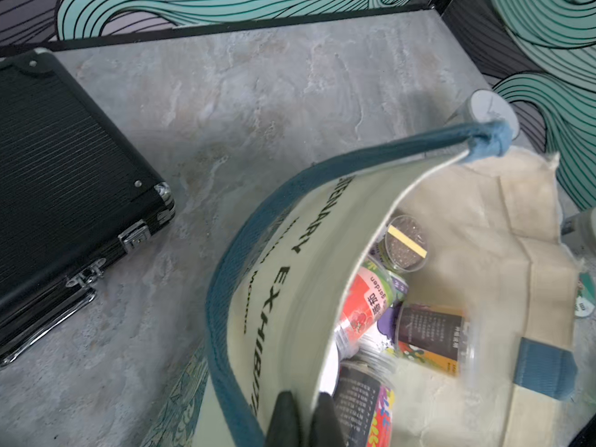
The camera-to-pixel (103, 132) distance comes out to 30 cm.
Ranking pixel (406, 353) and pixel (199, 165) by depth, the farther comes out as pixel (199, 165).
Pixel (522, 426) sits 25 cm from the camera.
